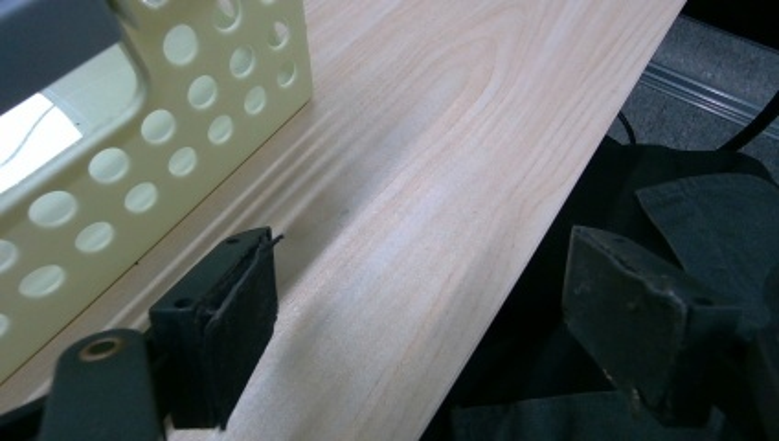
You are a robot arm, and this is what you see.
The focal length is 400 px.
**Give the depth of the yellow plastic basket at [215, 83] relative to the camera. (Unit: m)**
0.111 metres.

